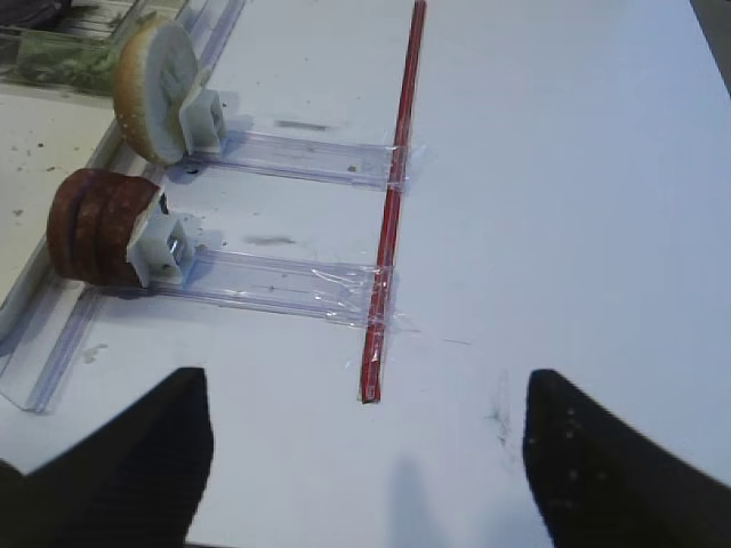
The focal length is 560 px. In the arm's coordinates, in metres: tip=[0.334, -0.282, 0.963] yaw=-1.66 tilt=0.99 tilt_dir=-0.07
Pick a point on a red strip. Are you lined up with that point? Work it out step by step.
Red strip: pixel (392, 208)
Spot straight below the gripper: (375, 542)
Error right in the image ≈ 0.014 m
Error up in the image ≈ 0.204 m
Image right, in the arm's axes = (cos(yaw), sin(yaw)) = (cos(-1.66), sin(-1.66)) = (-0.089, -0.996)
Image up, in the arm's axes = (-sin(yaw), cos(yaw)) = (0.996, -0.089)
Move = error right * image right + error up * image up = 0.014 * (-0.089, -0.996) + 0.204 * (0.996, -0.089) = (0.202, -0.032) m
Target = tip + move = (0.334, -0.282) + (0.202, -0.032) = (0.536, -0.314) m
Length of the move = sqrt(0.202^2 + (-0.032)^2) = 0.205 m
Lined up (within 0.02 m)? 0.205 >= 0.02, so no
